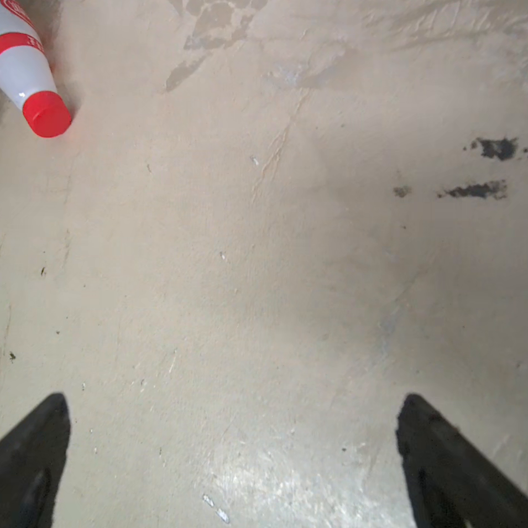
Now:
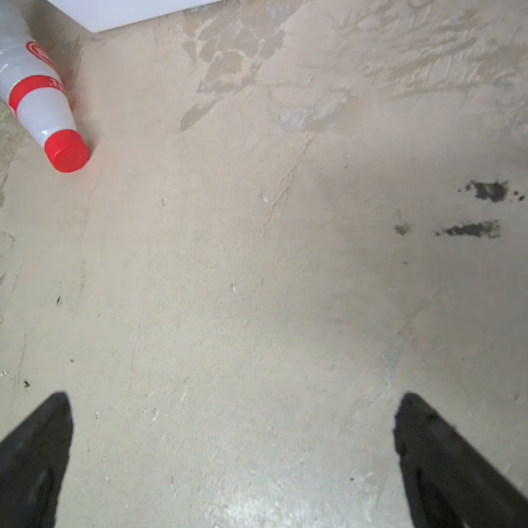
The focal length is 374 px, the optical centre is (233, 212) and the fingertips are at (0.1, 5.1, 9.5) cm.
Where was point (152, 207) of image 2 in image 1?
[137, 172]
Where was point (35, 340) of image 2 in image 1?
[20, 312]
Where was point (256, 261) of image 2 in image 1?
[246, 227]
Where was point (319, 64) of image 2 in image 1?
[315, 15]
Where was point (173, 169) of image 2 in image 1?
[159, 132]
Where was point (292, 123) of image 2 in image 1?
[285, 80]
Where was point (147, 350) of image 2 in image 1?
[134, 321]
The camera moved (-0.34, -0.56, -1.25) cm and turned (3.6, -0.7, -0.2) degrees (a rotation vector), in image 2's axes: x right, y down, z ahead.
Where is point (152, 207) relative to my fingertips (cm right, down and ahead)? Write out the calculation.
Match in image 1: (137, 172)
Lens distortion: small, but non-square pixels can throw off triangulation
Depth by eye ≈ 26.9 cm
Right of the camera = (x - centre x) * depth / focal length = (152 - 233) * 26.9 / 374 = -5.8 cm
Down from the camera = (y - centre y) * depth / focal length = (207 - 212) * 26.9 / 374 = -0.4 cm
Offset = (right, down, depth) - fingertips = (-5.8, -0.4, 26.9) - (0.1, 5.1, 9.5) = (-5.9, -5.5, 17.4) cm
Would the fingertips close on that exact spot? no
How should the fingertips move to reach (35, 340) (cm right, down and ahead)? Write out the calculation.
Match in image 1: (20, 312)
Lens distortion: small
Corrected for the turn = (20, 312) rotated by (-3.6, 0.7, 0.2) degrees = (22, 336)
Shift in x = 22 - 35 = -13 px
Pixels from centre = 22 - 233 = -211 px
Depth = (focal length * move right - pixels from centre * move ahead) / shift = (374 * (-0.34) - (-211) * (-1.25)) / (-13) = (-127.16 - 263.75) / (-13) = -390.91 / (-13) = 30.1 cm
Right of the camera ≈ -16.0 cm
Down from the camera ≈ 9.7 cm
Offset = (right, down, depth) - fingertips = (-16.0, 9.7, 30.1) - (0.1, 5.1, 9.5) = (-16.1, 4.6, 20.6) cm
Would the fingertips close on that exact spot? no
